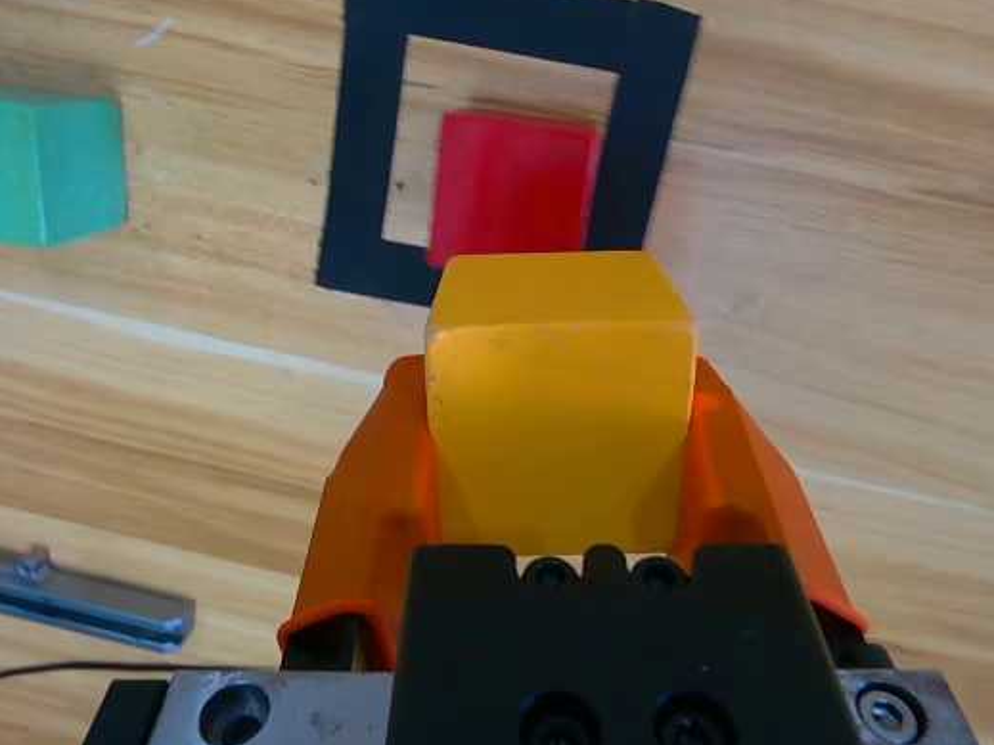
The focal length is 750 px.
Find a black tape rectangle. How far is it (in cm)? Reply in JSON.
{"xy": [361, 135], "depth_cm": 23.2}
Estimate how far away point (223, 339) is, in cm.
26.1
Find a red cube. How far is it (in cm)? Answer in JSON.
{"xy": [510, 186], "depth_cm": 20.0}
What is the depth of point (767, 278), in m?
0.233
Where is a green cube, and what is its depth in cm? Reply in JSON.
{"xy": [14, 167], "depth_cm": 20.5}
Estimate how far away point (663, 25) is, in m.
0.212
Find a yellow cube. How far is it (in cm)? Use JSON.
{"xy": [560, 403], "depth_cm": 11.6}
